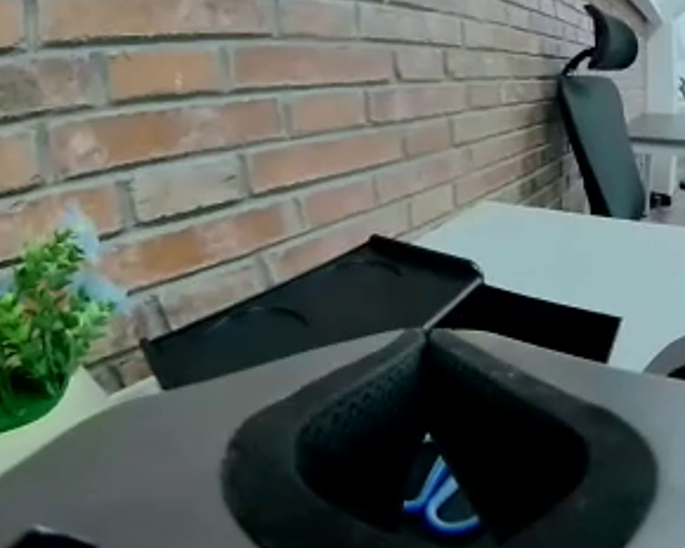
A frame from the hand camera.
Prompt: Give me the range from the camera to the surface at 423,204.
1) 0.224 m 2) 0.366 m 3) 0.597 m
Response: 3

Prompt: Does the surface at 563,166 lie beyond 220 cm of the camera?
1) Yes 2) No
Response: 2

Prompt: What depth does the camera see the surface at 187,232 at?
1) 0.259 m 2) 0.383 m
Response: 2

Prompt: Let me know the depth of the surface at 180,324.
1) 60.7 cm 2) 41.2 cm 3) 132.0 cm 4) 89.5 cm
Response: 2

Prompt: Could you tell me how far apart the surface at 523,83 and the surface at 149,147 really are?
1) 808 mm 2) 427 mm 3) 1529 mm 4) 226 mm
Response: 1

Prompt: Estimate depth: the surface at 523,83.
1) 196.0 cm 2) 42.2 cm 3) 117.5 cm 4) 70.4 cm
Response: 4

